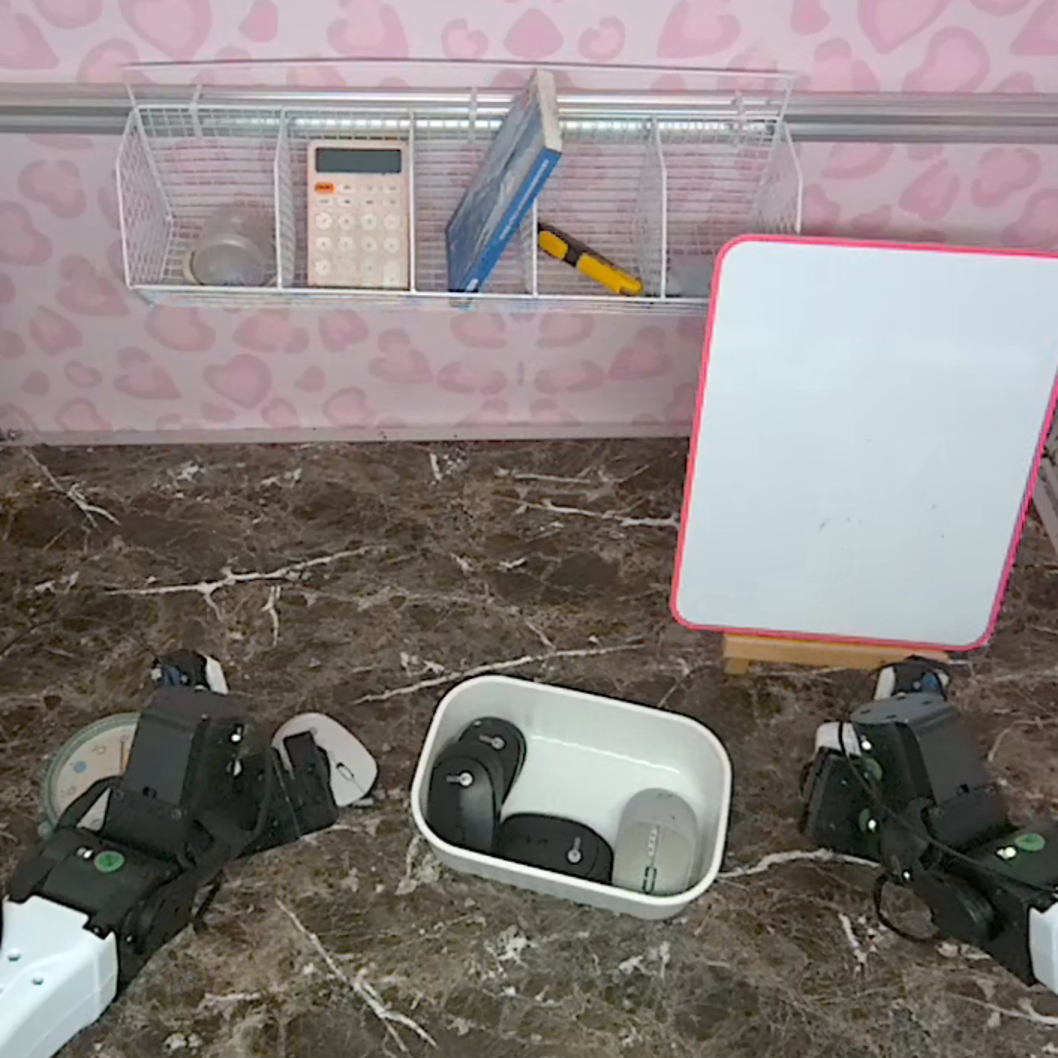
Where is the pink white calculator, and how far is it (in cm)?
(358, 203), 96.6 cm
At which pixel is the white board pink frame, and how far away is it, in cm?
(868, 444), 92.7 cm
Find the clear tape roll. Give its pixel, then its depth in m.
(221, 261), 0.992 m
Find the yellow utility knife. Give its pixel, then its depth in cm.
(600, 270), 99.8 cm
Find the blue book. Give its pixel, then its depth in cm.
(487, 219), 92.7 cm
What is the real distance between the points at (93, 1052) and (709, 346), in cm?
71.7
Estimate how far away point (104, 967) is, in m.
0.559
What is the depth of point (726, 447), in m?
0.936
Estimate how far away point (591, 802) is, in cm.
95.2
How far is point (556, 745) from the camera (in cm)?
98.3
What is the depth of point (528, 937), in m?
0.882
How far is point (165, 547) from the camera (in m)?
1.143
